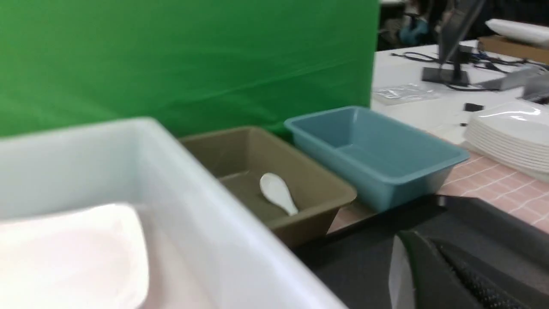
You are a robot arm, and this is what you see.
Jaw opening for the white spoon?
Answer: around 4.0 centimeters
Guess how far the white spoon is from the lens.
Answer: around 68.3 centimeters
